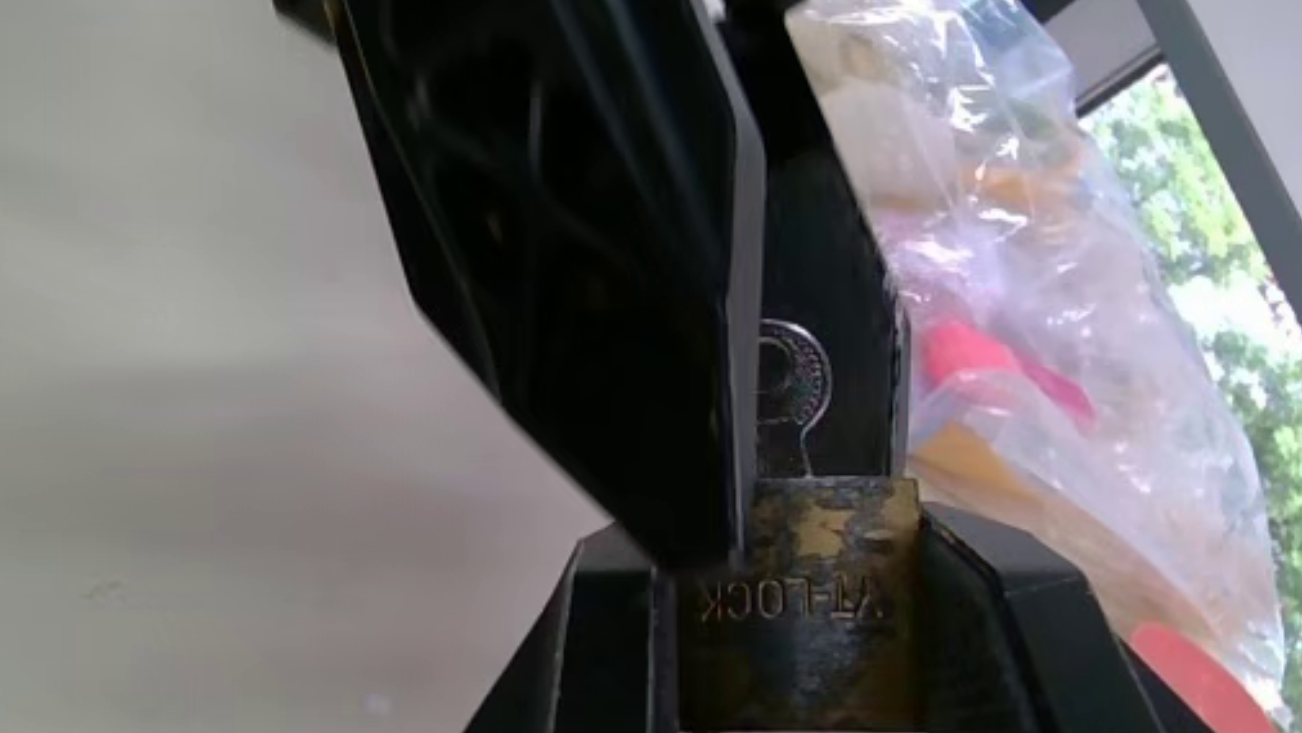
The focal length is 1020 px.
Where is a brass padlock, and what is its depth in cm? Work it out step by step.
Location: (804, 621)
Opposite edges: (800, 479), (800, 731)
Apparent size = 731 - 479 = 252 px
Real size ~ 2.3 cm
Depth = focal length * real size / apparent size = 1020 * 2.3 / 252 = 9.3 cm
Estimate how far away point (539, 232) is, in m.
0.07
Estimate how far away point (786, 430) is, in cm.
10.9
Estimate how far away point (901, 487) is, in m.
0.10
